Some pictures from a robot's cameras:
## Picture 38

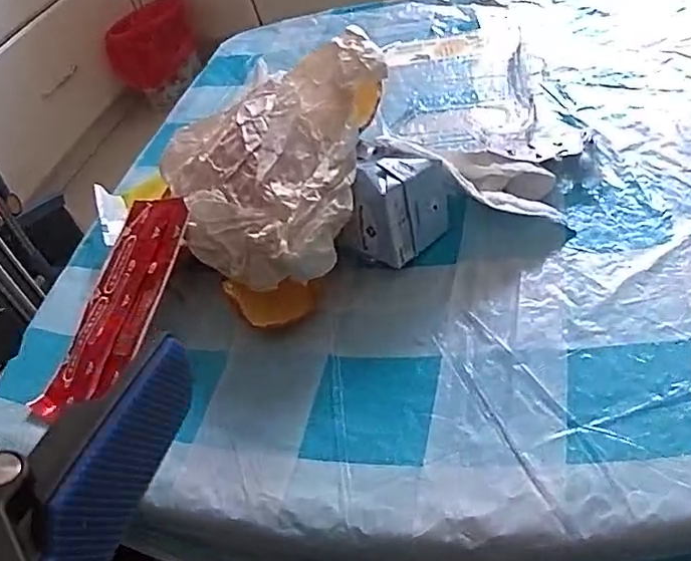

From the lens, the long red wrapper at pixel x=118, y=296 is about 346 millimetres away.
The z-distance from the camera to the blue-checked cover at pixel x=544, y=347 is 255 millimetres.
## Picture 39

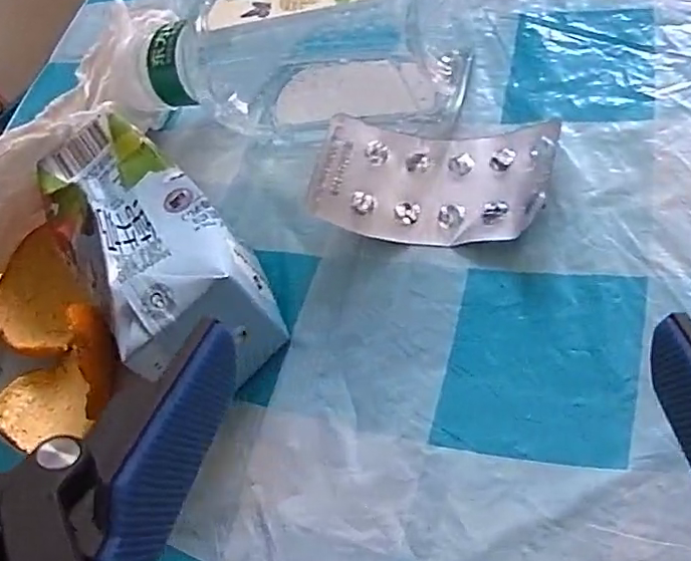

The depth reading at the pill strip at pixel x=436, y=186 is 207 millimetres.
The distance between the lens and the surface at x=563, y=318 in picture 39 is 168 millimetres.
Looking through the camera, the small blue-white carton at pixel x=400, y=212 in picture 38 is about 299 millimetres away.
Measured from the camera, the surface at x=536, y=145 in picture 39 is 191 millimetres away.
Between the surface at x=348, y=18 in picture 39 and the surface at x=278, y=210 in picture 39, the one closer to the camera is the surface at x=348, y=18 in picture 39.
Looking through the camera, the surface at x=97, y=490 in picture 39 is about 79 millimetres away.
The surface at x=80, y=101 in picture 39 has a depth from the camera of 247 millimetres.
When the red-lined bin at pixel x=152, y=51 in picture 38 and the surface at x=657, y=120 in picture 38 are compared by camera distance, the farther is the red-lined bin at pixel x=152, y=51 in picture 38.
